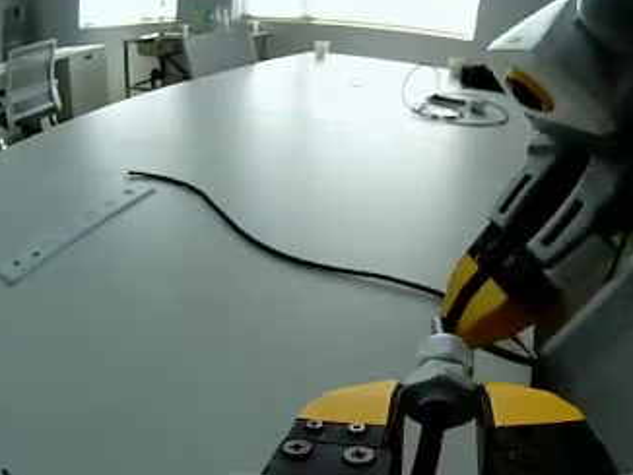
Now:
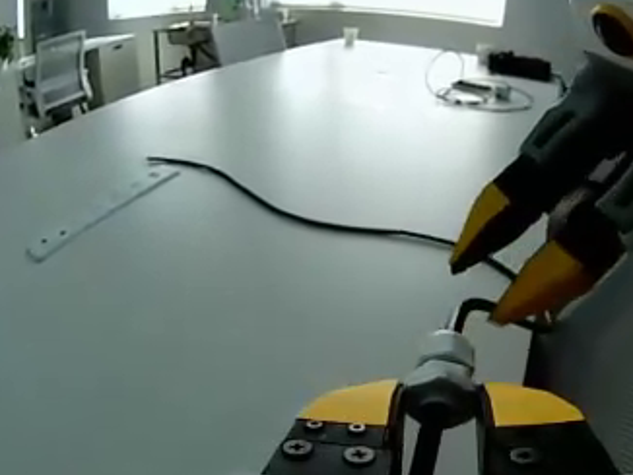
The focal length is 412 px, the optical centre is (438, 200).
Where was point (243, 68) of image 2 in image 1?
[214, 81]
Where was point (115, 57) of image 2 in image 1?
[85, 67]
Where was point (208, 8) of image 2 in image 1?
[179, 19]
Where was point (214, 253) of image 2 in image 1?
[191, 276]
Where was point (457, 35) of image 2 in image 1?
[428, 49]
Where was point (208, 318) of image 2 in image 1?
[189, 347]
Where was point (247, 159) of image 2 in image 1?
[218, 176]
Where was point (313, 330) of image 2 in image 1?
[300, 358]
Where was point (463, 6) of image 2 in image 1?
[434, 20]
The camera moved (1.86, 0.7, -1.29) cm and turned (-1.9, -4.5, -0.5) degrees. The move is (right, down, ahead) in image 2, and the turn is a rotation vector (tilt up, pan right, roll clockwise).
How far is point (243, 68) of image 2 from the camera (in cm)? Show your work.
Same point in image 1: (214, 81)
Lens distortion: too large to triangulate
Estimated depth ≈ 129.7 cm
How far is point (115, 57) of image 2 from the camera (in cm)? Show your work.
Same point in image 1: (85, 67)
Lens distortion: too large to triangulate
Estimated depth ≈ 256.6 cm
